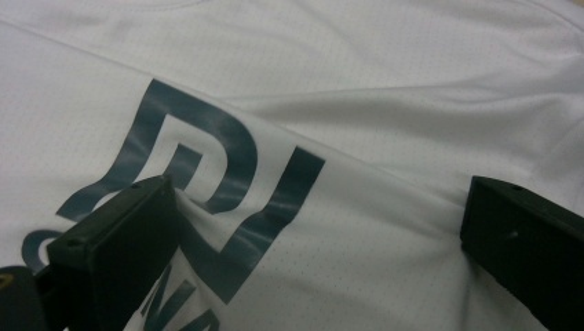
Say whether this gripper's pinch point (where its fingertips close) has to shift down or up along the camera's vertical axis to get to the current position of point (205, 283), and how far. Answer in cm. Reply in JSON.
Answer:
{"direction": "down", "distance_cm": 2.8}

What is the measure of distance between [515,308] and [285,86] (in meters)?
0.106

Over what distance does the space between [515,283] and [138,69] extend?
0.149m

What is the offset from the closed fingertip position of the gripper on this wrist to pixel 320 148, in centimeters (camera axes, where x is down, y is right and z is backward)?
(-1.5, 0.1, 0.7)

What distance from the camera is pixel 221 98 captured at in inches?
4.67

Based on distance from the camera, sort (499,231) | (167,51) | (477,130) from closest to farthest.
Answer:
1. (499,231)
2. (477,130)
3. (167,51)

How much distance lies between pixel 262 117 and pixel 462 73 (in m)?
0.084

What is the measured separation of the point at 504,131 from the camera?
0.349ft

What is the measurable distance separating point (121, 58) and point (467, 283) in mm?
157

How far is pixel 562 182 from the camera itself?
99mm

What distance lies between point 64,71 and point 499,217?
166mm

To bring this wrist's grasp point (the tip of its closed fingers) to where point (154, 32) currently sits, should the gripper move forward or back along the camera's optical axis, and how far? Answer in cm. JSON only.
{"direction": "forward", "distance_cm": 2.1}

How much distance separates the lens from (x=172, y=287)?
0.093 metres

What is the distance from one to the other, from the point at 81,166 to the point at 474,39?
0.543ft

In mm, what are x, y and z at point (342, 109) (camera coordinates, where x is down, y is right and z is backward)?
(-21, 19, -112)

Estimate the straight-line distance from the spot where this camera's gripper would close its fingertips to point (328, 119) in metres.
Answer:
0.026

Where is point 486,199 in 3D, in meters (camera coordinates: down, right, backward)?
(0.009, 0.054, -0.082)

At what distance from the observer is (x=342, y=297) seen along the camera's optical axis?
9.0 centimetres

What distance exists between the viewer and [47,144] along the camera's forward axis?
111mm

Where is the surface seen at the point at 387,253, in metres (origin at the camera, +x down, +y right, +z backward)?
(0.027, 0.030, -0.093)

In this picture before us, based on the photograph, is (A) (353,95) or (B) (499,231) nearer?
(B) (499,231)

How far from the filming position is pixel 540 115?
0.349 ft

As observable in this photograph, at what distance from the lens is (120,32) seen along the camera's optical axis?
0.133 metres

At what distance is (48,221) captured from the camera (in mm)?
99

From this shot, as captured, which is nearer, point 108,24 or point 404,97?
point 404,97

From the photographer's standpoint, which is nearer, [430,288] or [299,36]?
[430,288]

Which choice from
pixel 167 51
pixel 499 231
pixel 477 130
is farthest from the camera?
pixel 167 51
